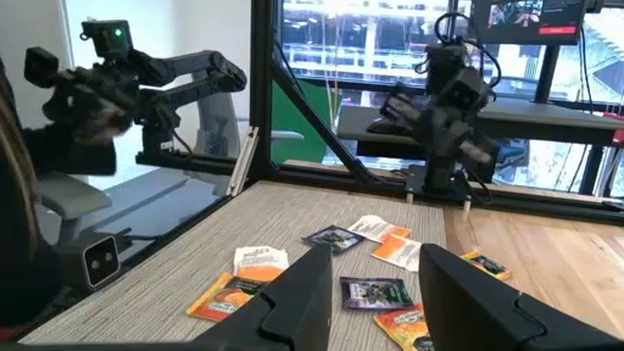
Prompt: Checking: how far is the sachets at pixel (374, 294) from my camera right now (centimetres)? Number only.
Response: 43.0

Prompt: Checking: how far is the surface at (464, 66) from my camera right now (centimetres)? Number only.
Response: 60.1

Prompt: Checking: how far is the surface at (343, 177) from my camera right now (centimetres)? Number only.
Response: 81.0

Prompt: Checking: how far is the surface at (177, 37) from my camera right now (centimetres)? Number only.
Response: 275.3

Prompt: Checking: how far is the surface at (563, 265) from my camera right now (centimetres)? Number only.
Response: 52.4

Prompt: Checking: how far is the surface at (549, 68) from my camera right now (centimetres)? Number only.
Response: 141.4

